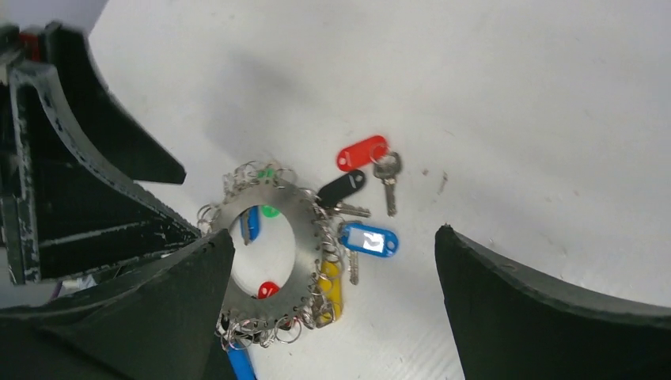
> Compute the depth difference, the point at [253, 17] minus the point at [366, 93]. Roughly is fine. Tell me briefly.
by 82 mm
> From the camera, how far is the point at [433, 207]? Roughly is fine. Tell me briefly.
Somewhere near 262 mm.
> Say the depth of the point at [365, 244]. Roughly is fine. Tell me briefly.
277 mm or so.
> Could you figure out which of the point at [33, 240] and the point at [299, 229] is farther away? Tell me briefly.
The point at [299, 229] is farther.
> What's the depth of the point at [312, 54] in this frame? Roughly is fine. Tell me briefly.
341 mm, roughly.
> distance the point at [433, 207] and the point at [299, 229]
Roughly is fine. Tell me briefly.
About 117 mm.
